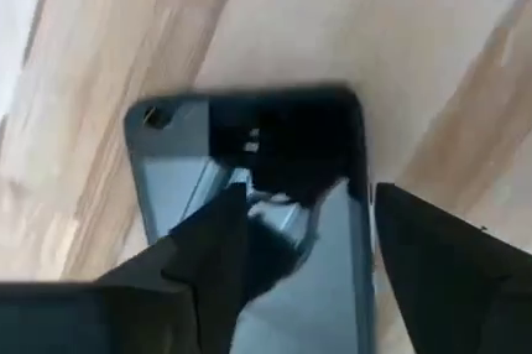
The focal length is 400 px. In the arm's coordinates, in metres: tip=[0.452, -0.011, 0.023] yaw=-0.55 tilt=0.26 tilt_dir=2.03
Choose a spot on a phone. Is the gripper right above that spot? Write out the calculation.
Phone: pixel (274, 141)
Going straight down, the gripper lands at: (320, 193)
Offset right in the picture ≈ -0.014 m
Offset up in the picture ≈ 0.015 m
Picture right, in the arm's axes = (cos(yaw), sin(yaw)) = (cos(-0.55), sin(-0.55)) = (0.853, -0.523)
Picture up, in the arm's axes = (-sin(yaw), cos(yaw)) = (0.523, 0.853)
Move = offset right * picture right + offset up * picture up = -0.014 * (0.853, -0.523) + 0.015 * (0.523, 0.853) = (-0.004, 0.020) m
Goal = tip + move = (0.452, -0.011) + (-0.004, 0.020) = (0.448, 0.009) m
Length of the move = sqrt((-0.004)^2 + 0.020^2) = 0.02040 m
Lined up (within 0.02 m)? 0.02040 >= 0.02, so no
